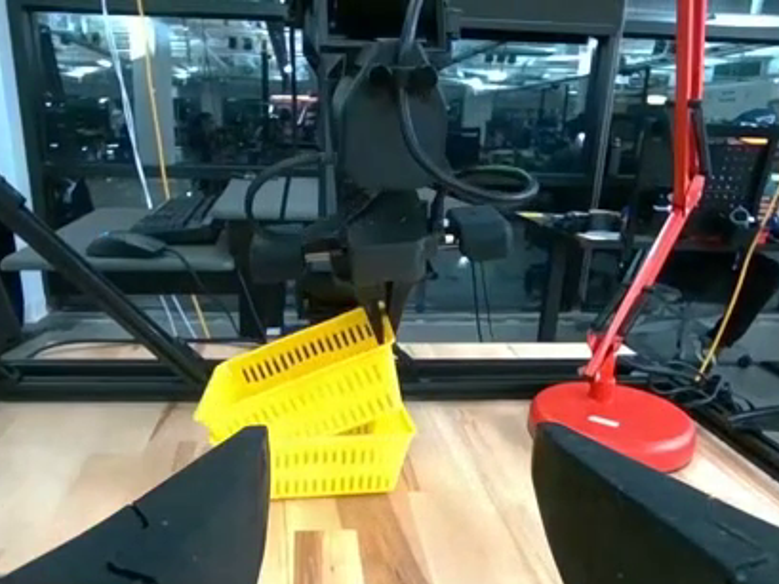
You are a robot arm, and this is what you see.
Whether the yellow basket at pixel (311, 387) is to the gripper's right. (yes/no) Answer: no
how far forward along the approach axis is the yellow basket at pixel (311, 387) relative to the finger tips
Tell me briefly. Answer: About 0.330 m along the axis.
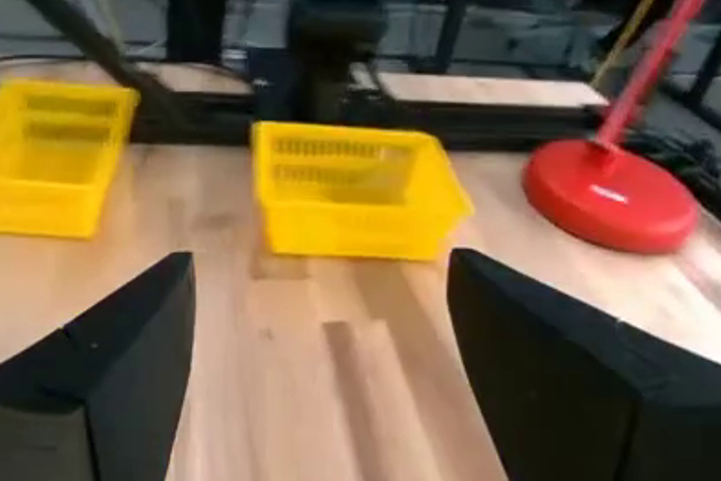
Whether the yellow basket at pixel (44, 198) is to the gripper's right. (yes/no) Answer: no
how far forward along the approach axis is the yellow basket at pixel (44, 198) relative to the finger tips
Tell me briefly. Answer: About 0.284 m along the axis.
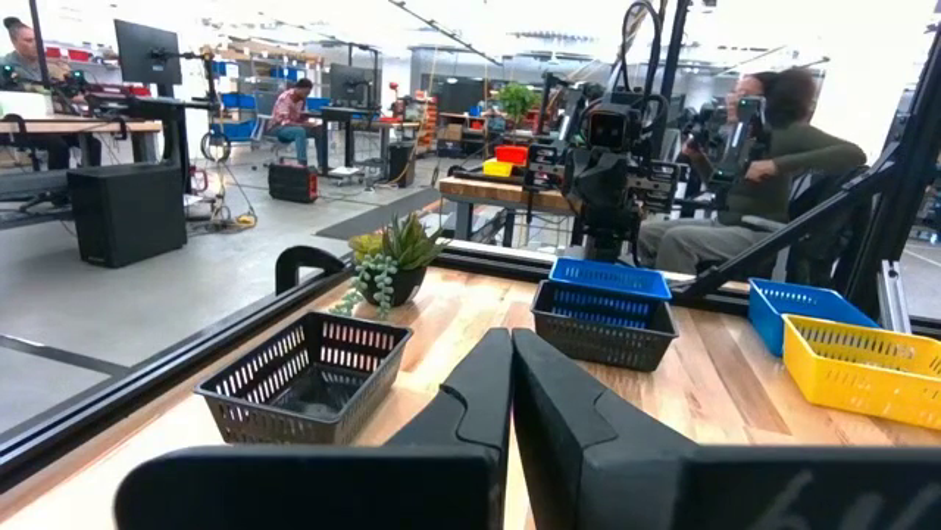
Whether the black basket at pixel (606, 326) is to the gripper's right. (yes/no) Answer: yes
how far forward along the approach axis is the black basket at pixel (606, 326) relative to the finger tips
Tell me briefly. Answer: About 0.347 m along the axis.
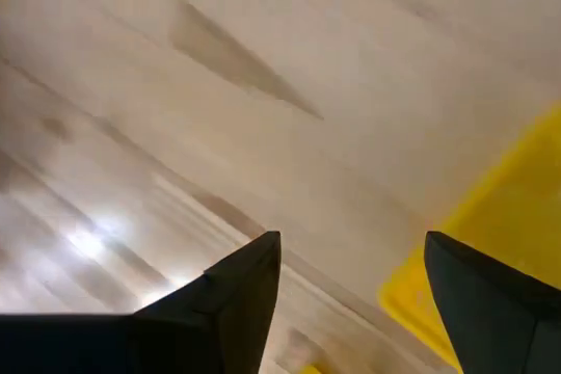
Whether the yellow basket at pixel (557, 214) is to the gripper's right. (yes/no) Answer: yes
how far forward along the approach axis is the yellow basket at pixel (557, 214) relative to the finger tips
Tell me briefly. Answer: About 0.050 m along the axis.
